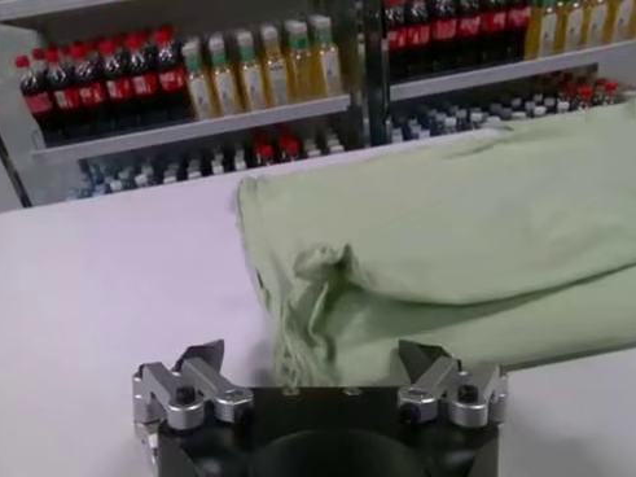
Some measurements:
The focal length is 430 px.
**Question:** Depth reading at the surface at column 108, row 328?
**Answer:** 29.4 centimetres or so.

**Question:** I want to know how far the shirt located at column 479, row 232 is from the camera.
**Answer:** It's roughly 35.4 centimetres from the lens.

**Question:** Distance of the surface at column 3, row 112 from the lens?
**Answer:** 106.0 centimetres from the camera.

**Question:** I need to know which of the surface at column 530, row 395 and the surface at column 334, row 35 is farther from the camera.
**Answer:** The surface at column 334, row 35 is the more distant one.

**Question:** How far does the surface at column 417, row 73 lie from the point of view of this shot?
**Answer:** Estimated at 124.9 centimetres.

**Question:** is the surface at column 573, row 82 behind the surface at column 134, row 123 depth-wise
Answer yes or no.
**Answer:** yes

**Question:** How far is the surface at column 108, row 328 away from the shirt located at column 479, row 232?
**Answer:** Around 29.4 centimetres.

